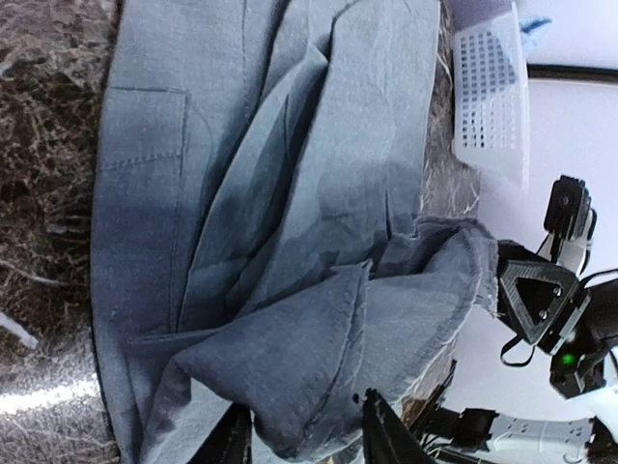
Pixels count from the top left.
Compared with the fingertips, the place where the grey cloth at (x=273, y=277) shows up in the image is higher.
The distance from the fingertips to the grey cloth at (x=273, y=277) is 6.7 centimetres.
